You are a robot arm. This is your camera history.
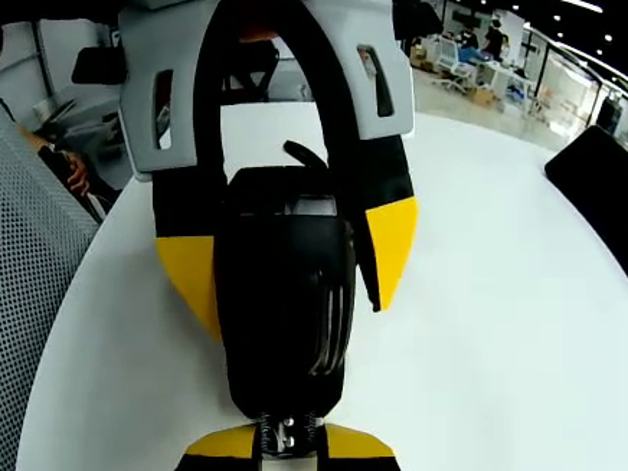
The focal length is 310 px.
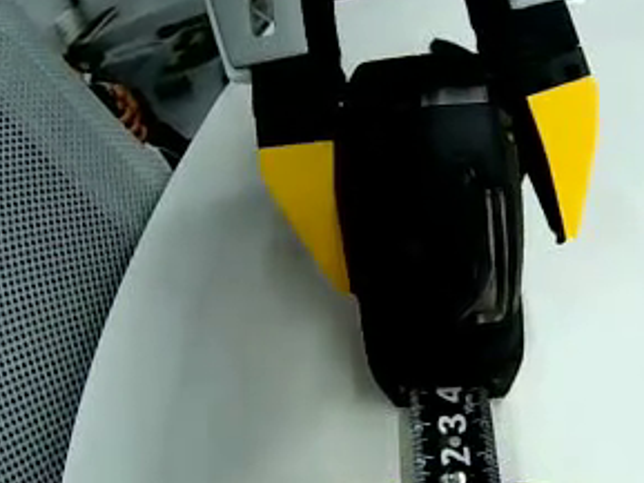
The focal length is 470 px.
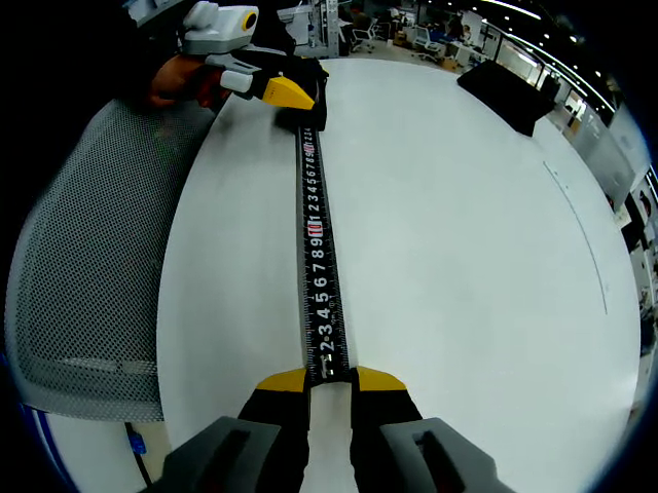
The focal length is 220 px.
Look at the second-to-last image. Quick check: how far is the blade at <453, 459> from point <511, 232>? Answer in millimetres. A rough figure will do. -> ~63 mm
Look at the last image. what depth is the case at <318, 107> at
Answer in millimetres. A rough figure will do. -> I'd estimate 196 mm.
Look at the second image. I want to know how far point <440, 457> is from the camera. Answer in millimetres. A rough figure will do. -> It's about 114 mm away.
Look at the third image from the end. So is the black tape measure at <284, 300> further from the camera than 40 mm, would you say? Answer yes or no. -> Yes.
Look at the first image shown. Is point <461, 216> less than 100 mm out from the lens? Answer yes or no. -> No.
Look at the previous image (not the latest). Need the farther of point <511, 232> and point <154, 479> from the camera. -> Probably point <154, 479>.
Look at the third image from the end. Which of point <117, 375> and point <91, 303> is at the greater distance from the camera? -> Point <91, 303> is further.
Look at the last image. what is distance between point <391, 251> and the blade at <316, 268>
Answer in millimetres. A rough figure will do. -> They're about 61 mm apart.
